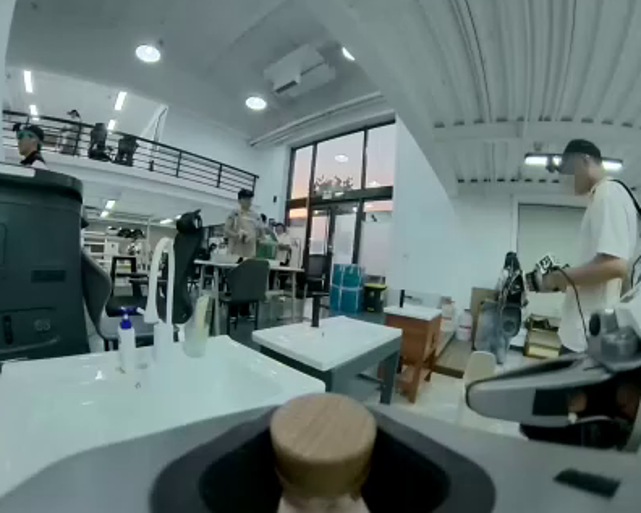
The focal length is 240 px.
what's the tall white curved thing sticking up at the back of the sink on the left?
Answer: it looks like a faucet.
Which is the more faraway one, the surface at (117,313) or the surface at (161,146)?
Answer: the surface at (161,146)
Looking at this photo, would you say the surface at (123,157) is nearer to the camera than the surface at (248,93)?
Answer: yes
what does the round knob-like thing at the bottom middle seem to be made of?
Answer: wood
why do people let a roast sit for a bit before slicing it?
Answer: resting it helps the meat hold on to its juices.
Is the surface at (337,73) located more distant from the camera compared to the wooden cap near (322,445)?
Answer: yes
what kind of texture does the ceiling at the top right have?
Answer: ridged, with long parallel lines
